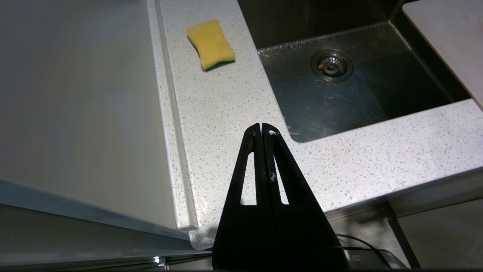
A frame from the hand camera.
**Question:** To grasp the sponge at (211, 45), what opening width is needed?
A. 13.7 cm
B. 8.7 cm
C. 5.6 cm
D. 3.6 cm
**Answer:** C

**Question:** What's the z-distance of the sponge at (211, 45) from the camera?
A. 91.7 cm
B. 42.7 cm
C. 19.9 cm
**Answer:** B

